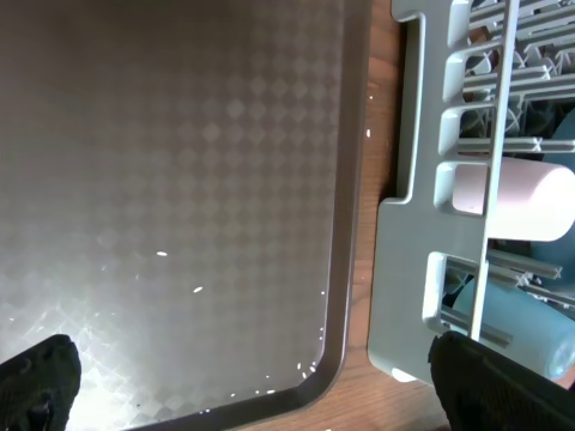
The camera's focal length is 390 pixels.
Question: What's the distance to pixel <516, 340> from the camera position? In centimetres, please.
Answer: 35.0 centimetres

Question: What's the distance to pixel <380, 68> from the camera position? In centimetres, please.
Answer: 33.6 centimetres

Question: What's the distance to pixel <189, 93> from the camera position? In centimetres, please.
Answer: 25.9 centimetres

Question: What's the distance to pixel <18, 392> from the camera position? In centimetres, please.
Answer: 7.0 centimetres

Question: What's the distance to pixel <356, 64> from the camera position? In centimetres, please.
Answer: 32.0 centimetres

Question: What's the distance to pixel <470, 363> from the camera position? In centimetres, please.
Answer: 8.2 centimetres

